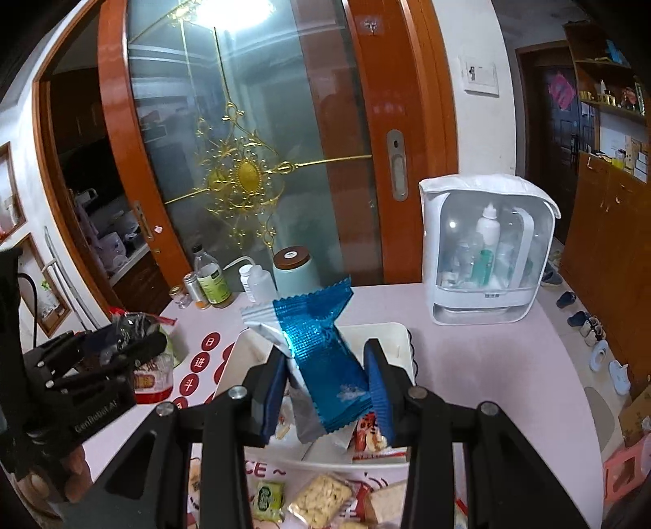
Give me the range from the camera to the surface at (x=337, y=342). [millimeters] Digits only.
99

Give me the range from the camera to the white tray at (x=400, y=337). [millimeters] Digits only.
419

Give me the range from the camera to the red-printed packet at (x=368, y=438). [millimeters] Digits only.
299

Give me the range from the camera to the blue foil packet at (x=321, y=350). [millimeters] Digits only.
96

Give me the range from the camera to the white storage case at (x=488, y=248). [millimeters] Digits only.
391

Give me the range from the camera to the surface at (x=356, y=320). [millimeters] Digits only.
560

